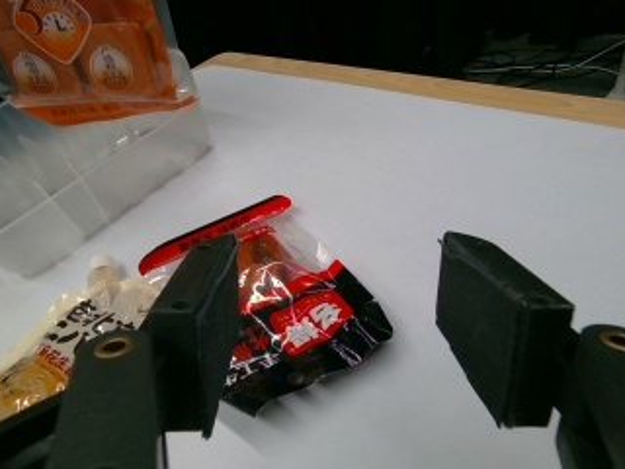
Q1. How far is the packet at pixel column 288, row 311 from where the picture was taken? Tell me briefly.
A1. Estimated at 24.0 centimeters.

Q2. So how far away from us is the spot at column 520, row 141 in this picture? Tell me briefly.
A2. Somewhere near 32.7 centimeters.

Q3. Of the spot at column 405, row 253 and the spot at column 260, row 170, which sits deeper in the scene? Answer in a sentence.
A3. The spot at column 260, row 170 is farther.

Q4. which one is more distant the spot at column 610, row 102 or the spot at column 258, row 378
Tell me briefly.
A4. Farther: the spot at column 610, row 102

